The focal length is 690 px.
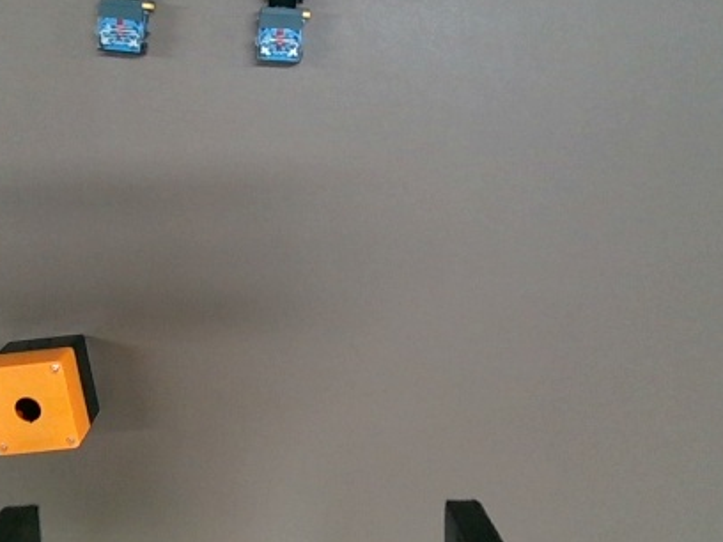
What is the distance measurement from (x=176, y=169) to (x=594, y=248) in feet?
1.18

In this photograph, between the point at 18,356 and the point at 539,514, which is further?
the point at 539,514

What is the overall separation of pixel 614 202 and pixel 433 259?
0.16 metres

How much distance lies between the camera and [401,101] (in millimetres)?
560

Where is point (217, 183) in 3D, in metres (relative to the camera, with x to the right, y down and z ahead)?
(-0.121, -0.073, 0.563)

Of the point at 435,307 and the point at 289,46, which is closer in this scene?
the point at 289,46

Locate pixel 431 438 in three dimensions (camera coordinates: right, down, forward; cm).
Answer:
(6.3, 15.4, 64.3)

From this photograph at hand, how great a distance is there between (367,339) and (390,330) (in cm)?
2.2

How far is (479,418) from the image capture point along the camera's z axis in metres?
0.64

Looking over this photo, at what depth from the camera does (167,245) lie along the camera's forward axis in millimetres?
573

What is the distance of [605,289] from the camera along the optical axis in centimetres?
61.9

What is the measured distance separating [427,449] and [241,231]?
26.6 centimetres

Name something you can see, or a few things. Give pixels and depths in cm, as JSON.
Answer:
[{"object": "red button", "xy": [286, 6], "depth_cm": 51.2}]

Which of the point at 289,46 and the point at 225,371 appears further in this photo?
the point at 225,371

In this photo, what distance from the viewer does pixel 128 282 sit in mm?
578

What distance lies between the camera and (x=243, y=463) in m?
0.63

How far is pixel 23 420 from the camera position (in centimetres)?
53.6

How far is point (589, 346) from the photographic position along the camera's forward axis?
63.2 cm
